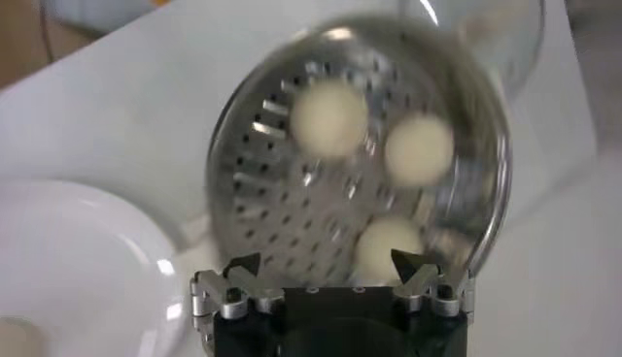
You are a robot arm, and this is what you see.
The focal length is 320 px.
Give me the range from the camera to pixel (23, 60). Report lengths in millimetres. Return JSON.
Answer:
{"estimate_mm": 890}
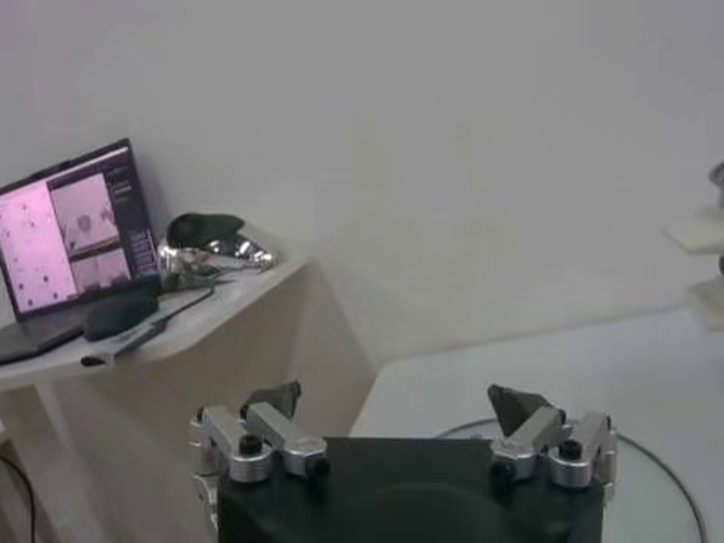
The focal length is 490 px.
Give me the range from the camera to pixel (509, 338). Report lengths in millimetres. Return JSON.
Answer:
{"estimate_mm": 732}
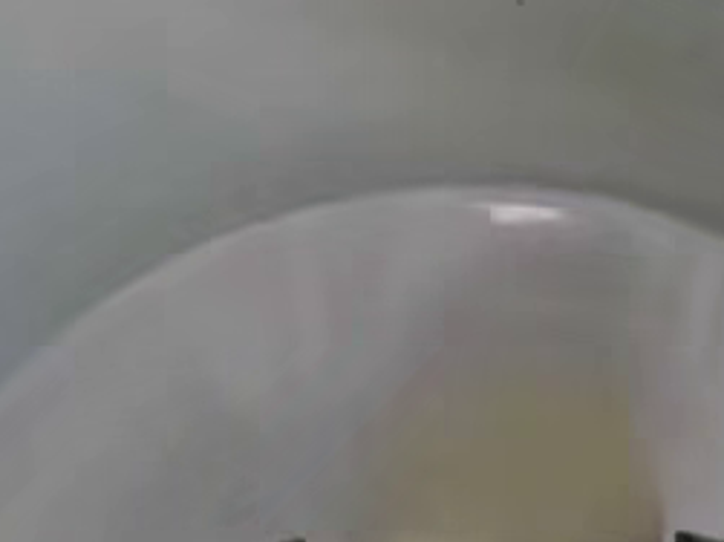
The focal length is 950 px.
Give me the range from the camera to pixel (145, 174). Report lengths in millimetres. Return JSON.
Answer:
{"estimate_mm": 245}
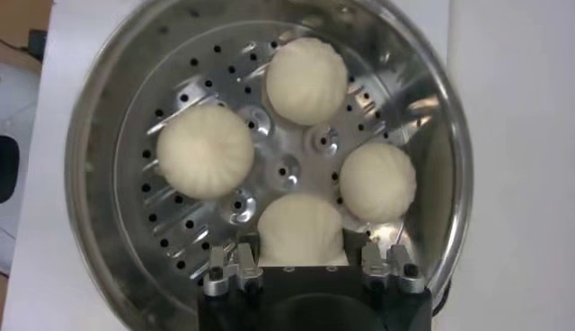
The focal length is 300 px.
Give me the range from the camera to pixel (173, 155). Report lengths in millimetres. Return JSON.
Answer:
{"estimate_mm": 212}
